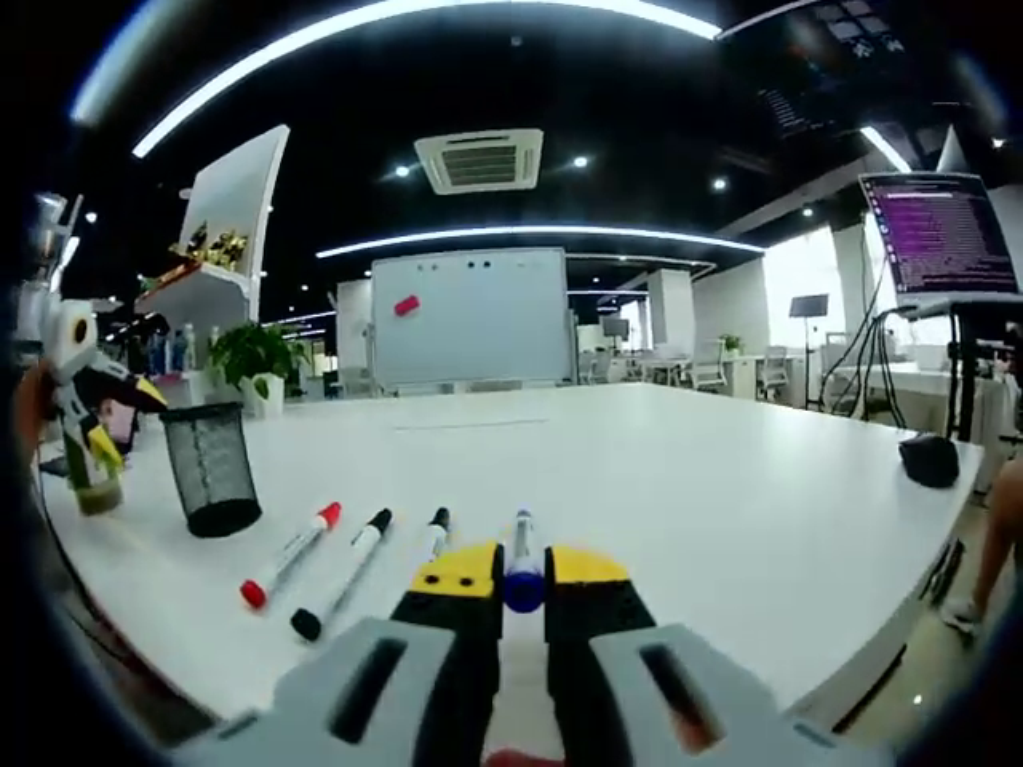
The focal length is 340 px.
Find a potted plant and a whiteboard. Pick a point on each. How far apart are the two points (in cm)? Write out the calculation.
Potted plant: pixel (253, 355), depth: about 74.7 cm
Whiteboard: pixel (488, 320), depth: about 143.8 cm
Gap across the image: about 66.7 cm
Depth gap = 143.8 - 74.7 = 69.1 cm
Straight-line distance = sqrt(gap across the image^2 + depth gap^2) = sqrt(66.7^2 + 69.1^2) = 96.0 cm
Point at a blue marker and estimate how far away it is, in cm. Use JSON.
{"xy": [523, 595], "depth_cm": 8.8}
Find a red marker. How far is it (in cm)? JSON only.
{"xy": [275, 576], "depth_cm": 11.9}
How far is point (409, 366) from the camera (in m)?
1.427
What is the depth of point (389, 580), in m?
0.149
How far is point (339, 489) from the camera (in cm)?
28.4
